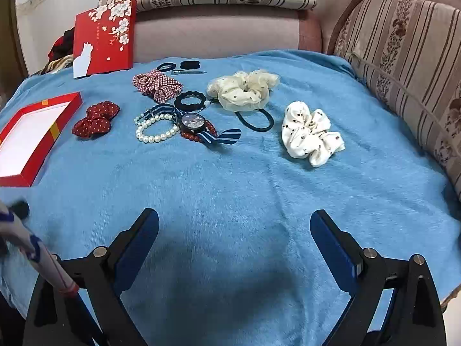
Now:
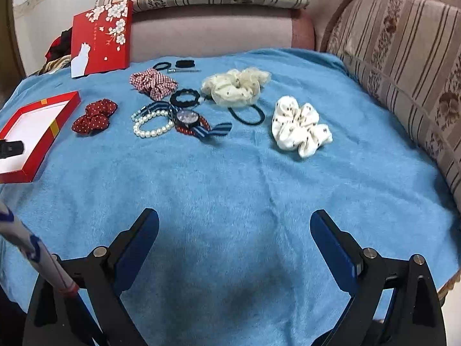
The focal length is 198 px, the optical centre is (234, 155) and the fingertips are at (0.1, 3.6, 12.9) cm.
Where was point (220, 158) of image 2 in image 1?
[227, 166]
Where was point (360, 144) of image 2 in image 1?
[371, 151]
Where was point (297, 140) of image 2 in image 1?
[309, 148]
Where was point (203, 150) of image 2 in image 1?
[210, 158]
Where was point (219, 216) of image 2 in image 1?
[227, 229]
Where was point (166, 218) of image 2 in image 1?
[171, 231]
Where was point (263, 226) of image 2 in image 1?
[273, 241]
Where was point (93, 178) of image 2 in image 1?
[94, 184]
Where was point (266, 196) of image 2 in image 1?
[277, 208]
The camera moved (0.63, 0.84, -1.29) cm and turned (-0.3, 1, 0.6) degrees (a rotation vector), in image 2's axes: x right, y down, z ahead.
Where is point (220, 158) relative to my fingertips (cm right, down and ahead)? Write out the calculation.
Same point in image 1: (227, 166)
Lens distortion: small
Without the rotation = (227, 166) rotated by (0.3, -1, -0.6) degrees = (224, 165)
Disparity in y = 165 - 158 = 7 px, too small to triangulate
Depth by eye ~ 24.8 cm
Right of the camera = (x - centre x) * depth / focal length = (220 - 234) * 24.8 / 198 = -1.8 cm
Down from the camera = (y - centre y) * depth / focal length = (158 - 155) * 24.8 / 198 = 0.4 cm
From the fingertips = (right, down, depth) - fingertips = (-1.8, 0.4, 24.8) - (0.1, 3.6, 12.9) = (-1.9, -3.2, 11.9) cm
Would the fingertips close on that exact spot? no
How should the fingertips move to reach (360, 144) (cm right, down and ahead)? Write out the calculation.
Same point in image 1: (371, 151)
Lens distortion: too large to triangulate
Depth by eye ~ 27.1 cm
Right of the camera ~ 20.3 cm
Down from the camera ~ -1.8 cm
From the fingertips = (right, down, depth) - fingertips = (20.3, -1.8, 27.1) - (0.1, 3.6, 12.9) = (20.2, -5.4, 14.2) cm
Would the fingertips close on that exact spot? no
